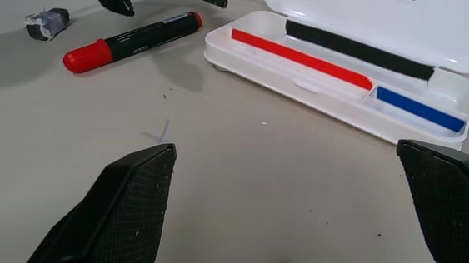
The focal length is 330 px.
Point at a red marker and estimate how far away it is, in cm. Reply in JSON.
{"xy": [108, 51], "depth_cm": 26.3}
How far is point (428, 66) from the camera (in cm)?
25.9
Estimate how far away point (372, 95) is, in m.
0.238
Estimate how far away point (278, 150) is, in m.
0.207
